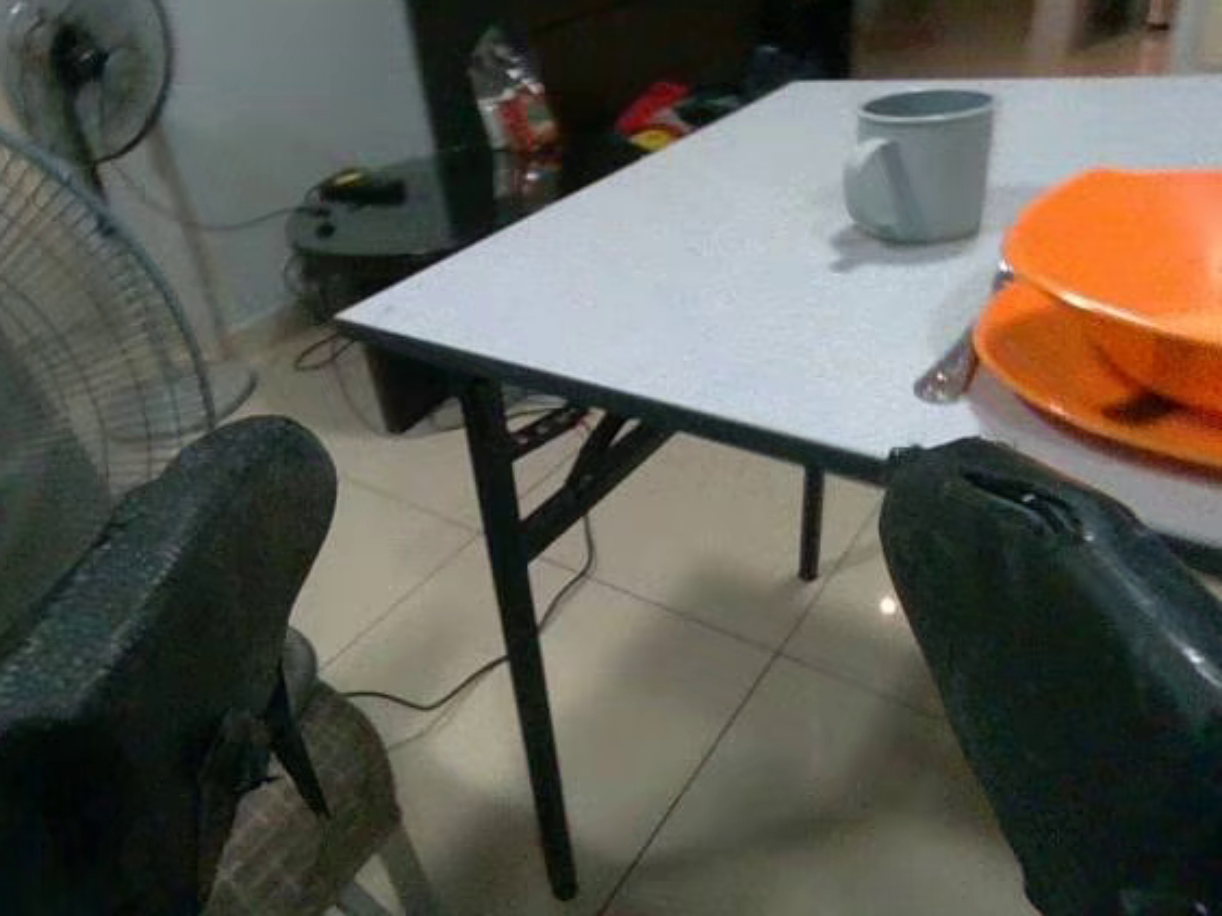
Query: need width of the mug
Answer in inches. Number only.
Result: 3.1
